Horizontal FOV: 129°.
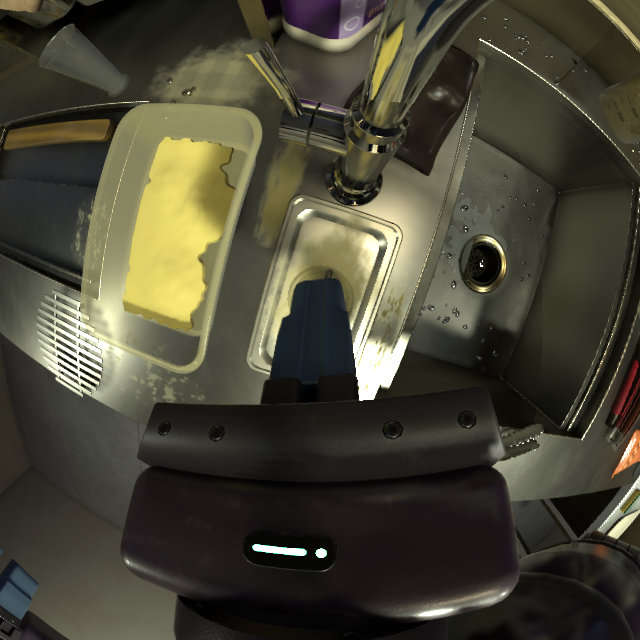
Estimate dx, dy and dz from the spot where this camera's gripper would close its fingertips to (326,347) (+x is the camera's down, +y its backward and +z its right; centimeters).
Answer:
(1.3, 4.3, 0.0)

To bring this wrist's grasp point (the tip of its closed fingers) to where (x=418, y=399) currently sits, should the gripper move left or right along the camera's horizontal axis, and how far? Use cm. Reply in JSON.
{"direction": "right", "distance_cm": 2.2}

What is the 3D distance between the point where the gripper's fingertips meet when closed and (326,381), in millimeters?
57

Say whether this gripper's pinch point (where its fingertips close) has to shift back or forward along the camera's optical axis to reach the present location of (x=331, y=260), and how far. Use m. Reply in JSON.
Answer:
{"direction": "forward", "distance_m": 0.120}

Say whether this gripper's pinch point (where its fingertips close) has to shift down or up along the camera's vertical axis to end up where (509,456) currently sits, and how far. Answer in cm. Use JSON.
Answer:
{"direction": "down", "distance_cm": 18.5}

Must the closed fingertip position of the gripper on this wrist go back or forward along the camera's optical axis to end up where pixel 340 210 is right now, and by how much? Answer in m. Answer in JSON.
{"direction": "forward", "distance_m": 0.105}

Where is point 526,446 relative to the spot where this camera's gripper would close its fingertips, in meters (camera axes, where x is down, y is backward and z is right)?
(0.179, -0.160, 0.283)

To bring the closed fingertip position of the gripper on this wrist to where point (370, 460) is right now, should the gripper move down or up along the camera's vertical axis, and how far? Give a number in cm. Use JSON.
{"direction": "down", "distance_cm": 3.4}

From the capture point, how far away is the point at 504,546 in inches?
1.32

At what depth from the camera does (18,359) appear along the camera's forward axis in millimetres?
1200

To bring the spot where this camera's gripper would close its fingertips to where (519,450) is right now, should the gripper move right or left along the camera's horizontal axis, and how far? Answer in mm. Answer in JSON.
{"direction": "right", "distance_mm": 270}

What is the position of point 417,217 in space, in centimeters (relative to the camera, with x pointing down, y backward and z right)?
(-9.5, -24.0, 9.0)

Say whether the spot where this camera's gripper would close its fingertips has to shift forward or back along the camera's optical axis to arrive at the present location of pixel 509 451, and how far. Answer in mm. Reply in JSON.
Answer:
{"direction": "forward", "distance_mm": 164}

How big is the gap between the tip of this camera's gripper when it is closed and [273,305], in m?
0.136

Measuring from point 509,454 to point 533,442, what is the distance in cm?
4.5

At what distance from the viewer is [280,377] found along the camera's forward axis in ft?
0.273

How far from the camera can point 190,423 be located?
0.068 meters

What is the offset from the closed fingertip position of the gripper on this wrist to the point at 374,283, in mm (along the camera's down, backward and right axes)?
(-29, -121, 47)
